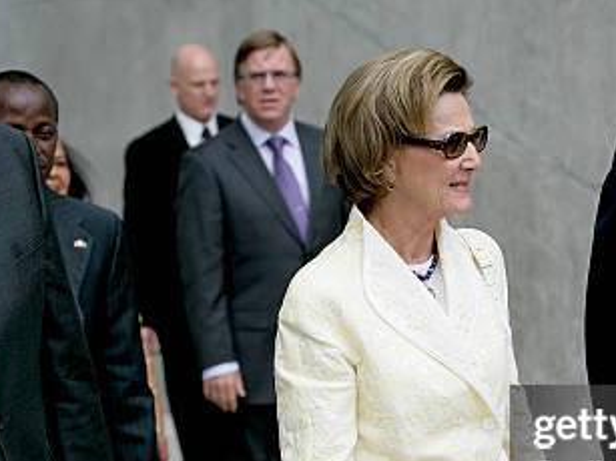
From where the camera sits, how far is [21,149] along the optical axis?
163 inches

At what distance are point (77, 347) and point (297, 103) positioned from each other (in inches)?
251

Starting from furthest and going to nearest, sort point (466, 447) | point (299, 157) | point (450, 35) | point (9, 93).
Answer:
point (450, 35), point (299, 157), point (9, 93), point (466, 447)

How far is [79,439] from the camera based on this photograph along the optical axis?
4.14 meters

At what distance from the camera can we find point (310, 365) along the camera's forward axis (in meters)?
3.76

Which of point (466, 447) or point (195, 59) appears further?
point (195, 59)

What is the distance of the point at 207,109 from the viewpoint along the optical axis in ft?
31.9

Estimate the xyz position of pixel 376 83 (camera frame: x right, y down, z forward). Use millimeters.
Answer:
(118, -254, 3873)

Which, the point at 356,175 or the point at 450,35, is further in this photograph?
the point at 450,35

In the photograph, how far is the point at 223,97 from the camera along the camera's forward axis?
11.5 metres

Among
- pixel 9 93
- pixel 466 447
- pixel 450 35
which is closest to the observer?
pixel 466 447

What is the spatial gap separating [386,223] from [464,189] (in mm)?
154

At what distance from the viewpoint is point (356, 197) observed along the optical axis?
3957 millimetres

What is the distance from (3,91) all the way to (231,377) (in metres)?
1.74

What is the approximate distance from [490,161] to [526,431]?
4972 mm

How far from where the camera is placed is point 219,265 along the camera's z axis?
282 inches

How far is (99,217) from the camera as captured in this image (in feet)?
18.4

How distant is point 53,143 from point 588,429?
1.53m

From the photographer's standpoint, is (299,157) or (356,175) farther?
(299,157)

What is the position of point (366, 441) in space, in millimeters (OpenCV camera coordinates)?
(98, 357, 3773)

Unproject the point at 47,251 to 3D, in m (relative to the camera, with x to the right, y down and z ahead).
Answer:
(-0.48, 0.04, 4.12)

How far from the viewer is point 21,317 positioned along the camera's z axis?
396 cm

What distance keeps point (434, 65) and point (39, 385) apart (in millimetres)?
914
